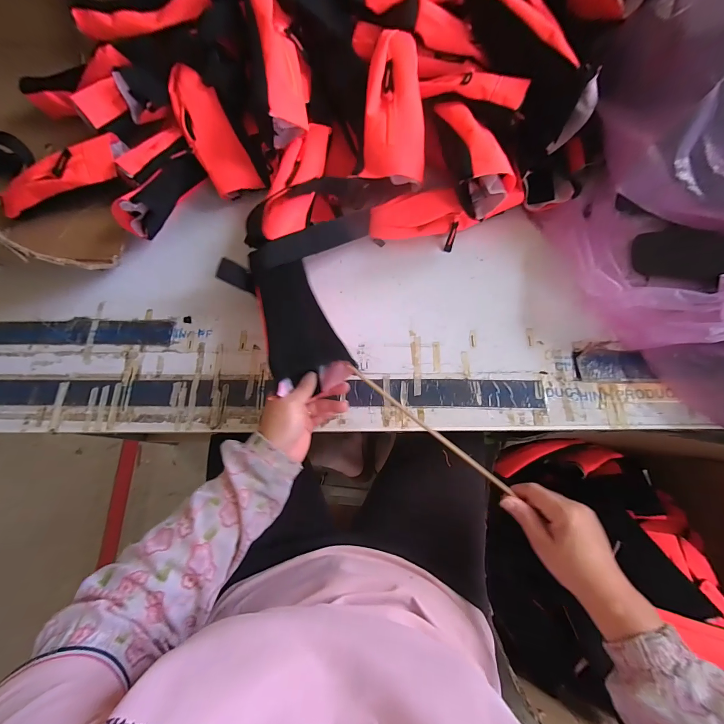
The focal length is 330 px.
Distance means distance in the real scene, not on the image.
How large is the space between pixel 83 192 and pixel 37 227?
106 mm

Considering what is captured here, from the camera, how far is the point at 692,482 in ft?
2.824

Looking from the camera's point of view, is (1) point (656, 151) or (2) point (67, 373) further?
(2) point (67, 373)

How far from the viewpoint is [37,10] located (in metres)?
0.650

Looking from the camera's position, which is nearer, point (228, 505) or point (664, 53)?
point (228, 505)

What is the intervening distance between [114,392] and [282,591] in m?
0.364

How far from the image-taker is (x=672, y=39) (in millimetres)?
401

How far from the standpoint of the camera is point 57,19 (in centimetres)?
67.7

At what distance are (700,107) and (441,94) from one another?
30.5 cm

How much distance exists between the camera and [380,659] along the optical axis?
0.747ft

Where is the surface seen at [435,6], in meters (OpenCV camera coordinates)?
(0.106, -0.510, 0.472)

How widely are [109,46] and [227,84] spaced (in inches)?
8.11

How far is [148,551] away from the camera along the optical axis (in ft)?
0.989

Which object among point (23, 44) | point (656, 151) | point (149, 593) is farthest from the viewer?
point (23, 44)

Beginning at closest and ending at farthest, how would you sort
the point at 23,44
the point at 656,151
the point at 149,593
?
the point at 149,593 < the point at 656,151 < the point at 23,44

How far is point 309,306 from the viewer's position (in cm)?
43.8

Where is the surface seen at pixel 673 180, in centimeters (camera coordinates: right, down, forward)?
(38.5, -22.5, 40.6)

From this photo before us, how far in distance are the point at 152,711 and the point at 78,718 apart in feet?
0.171

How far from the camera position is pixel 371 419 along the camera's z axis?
459 millimetres

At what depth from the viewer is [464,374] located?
0.470m

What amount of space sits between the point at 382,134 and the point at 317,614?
0.556 meters

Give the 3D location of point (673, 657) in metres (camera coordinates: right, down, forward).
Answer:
(0.258, 0.244, 0.272)

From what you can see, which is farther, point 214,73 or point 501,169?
point 214,73
